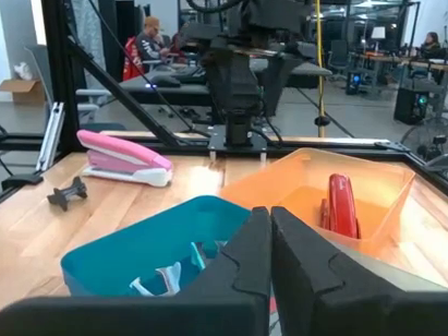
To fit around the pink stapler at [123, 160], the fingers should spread 2.8 in.
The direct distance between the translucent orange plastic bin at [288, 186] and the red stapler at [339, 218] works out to 6.5 in.
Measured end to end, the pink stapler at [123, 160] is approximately 6.1 in.
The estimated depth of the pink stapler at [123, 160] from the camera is 23.9 in.
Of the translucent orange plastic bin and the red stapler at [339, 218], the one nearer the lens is the red stapler.
